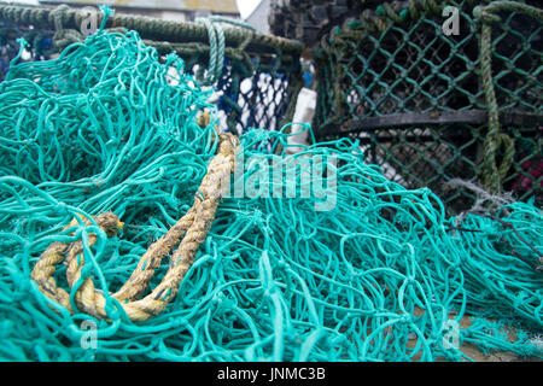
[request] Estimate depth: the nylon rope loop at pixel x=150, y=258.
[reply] About 83.9 cm.
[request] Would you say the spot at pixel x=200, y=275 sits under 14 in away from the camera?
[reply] No.
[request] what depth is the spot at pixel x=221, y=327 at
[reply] About 82.9 cm.
